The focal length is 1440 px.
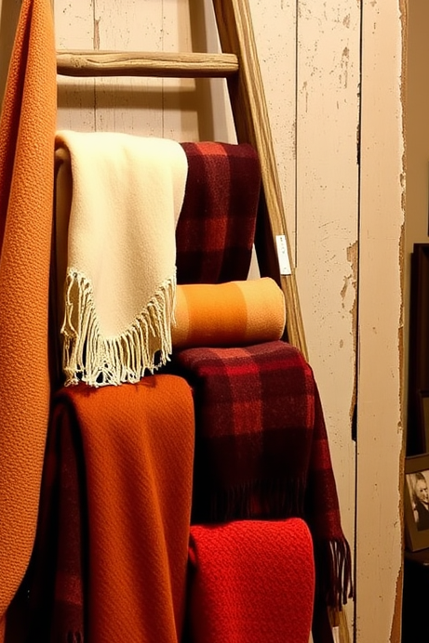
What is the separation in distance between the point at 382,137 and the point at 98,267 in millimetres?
718

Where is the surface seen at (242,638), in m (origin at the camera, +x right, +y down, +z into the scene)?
(0.05, 0.55, 2.46)

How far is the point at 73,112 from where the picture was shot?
2.54 m

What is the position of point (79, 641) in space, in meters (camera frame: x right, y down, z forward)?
(-0.22, 0.52, 2.30)

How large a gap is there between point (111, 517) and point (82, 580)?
113mm

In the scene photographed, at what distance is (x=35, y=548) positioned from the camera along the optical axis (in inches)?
93.0

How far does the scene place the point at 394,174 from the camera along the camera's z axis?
280 cm

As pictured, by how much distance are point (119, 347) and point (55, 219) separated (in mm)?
234

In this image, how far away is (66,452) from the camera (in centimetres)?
231

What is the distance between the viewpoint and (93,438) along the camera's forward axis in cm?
232

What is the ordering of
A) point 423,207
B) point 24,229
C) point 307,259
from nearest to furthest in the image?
1. point 24,229
2. point 307,259
3. point 423,207

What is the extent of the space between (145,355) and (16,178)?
1.16 ft

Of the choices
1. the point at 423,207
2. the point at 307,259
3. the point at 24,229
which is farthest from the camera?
the point at 423,207

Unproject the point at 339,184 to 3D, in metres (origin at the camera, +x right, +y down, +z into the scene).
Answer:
(0.23, -0.26, 2.75)

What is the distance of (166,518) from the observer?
7.86 feet

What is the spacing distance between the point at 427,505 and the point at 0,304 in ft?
4.16

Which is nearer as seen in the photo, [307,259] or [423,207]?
[307,259]

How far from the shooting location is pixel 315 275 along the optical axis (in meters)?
2.74

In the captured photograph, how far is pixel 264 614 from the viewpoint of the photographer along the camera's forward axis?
2.47 metres

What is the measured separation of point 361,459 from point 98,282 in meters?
0.73

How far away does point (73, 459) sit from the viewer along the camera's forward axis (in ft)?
7.62

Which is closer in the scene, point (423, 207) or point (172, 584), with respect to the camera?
point (172, 584)

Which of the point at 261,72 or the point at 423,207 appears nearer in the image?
the point at 261,72
